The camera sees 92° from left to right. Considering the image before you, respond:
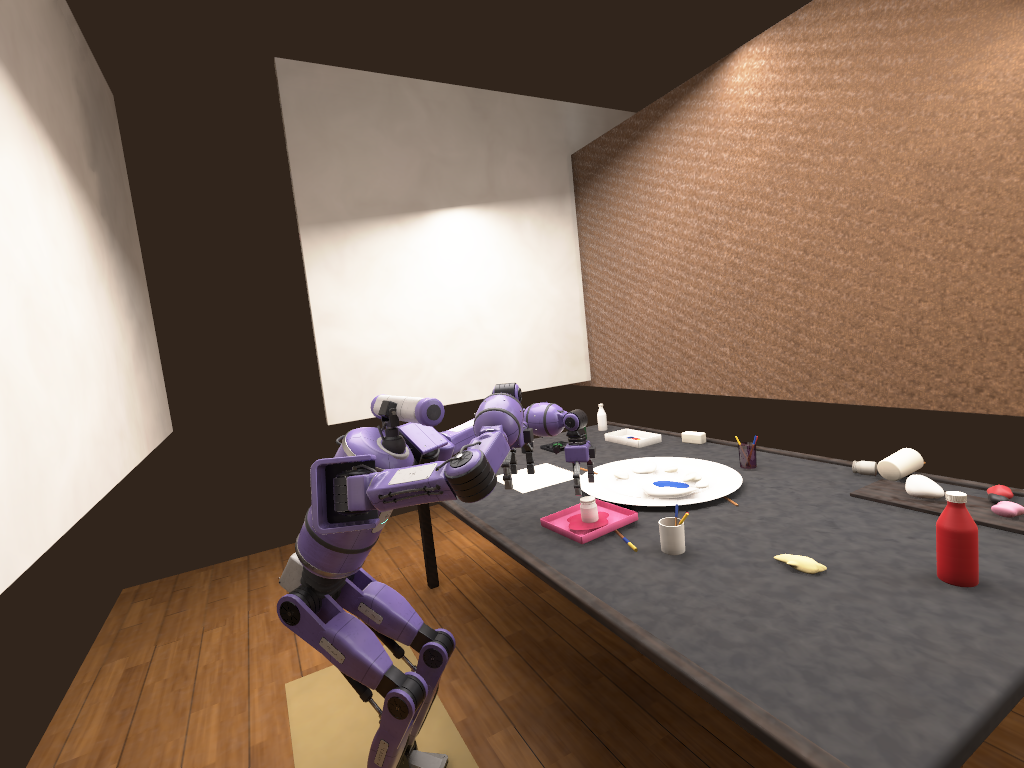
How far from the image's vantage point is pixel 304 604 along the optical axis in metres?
1.449

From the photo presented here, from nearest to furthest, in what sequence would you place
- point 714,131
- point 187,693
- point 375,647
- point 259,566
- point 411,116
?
1. point 375,647
2. point 187,693
3. point 714,131
4. point 411,116
5. point 259,566

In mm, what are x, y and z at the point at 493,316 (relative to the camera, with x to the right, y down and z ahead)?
(-136, -496, 3619)

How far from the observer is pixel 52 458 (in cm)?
129.8

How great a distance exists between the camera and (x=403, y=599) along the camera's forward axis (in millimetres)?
1652

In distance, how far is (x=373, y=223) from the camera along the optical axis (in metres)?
3.185

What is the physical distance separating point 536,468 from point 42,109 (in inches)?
93.25

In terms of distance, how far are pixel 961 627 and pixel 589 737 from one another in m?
1.232

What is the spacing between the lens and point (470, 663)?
221.8cm

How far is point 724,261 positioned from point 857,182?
0.736 metres

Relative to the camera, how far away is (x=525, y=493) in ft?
7.195

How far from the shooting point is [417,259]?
3332 millimetres

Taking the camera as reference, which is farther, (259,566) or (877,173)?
(259,566)

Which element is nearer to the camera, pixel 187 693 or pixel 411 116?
pixel 187 693

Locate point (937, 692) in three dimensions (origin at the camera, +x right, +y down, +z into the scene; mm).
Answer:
(756, 548, 875)

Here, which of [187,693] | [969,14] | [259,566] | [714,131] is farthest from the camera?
[259,566]

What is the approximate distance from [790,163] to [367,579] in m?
2.654

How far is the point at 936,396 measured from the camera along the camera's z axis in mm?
2030

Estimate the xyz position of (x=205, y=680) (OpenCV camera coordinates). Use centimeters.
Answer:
(-143.0, 138.4, 229.7)

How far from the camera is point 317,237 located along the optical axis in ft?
9.937

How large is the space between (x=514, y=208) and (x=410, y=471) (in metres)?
2.934

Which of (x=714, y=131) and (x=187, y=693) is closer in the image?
(x=187, y=693)

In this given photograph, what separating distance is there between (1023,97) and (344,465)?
2549 millimetres
